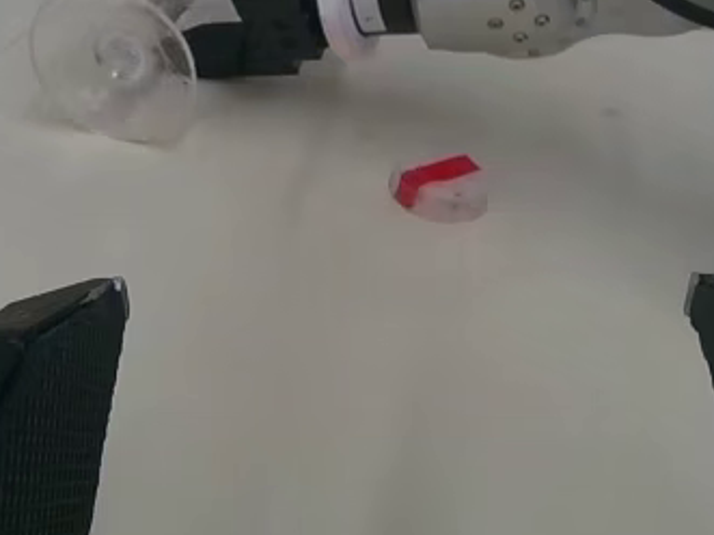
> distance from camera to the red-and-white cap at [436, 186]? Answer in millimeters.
325
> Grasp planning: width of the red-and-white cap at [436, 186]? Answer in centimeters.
2.5
